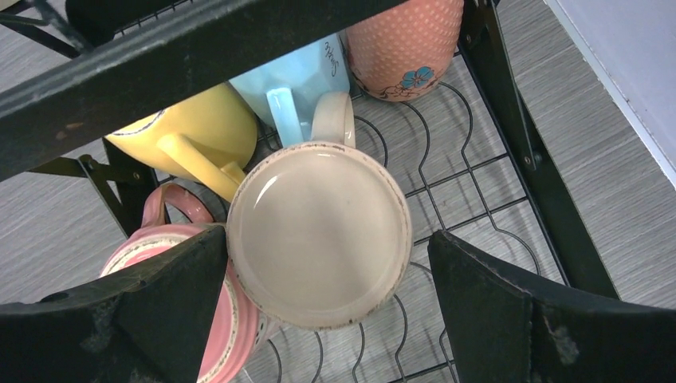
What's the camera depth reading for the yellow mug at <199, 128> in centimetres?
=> The depth is 20.7 cm.
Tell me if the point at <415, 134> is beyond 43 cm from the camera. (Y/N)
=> N
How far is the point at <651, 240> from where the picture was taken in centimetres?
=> Maybe 26.6 cm.
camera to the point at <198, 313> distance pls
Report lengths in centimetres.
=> It's 11.8 cm away.
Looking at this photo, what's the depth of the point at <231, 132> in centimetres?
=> Its depth is about 24.0 cm.
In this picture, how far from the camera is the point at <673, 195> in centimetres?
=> The depth is 26.6 cm.
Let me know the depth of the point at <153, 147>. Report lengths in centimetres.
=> That's 19.8 cm.
